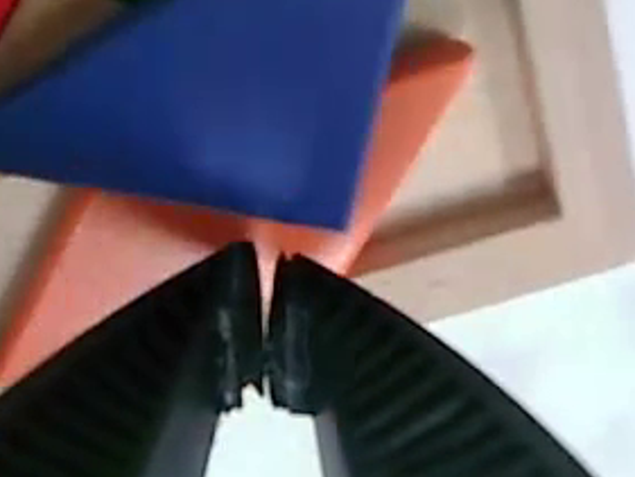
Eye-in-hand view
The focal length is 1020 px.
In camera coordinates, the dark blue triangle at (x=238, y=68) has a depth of 11.4 cm.
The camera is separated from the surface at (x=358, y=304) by 11.6 cm.
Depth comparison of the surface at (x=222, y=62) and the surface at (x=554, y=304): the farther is the surface at (x=554, y=304).
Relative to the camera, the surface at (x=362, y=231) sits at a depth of 13.2 cm.
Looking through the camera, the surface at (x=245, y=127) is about 11.7 cm away.
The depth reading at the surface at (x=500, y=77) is 13.1 cm.
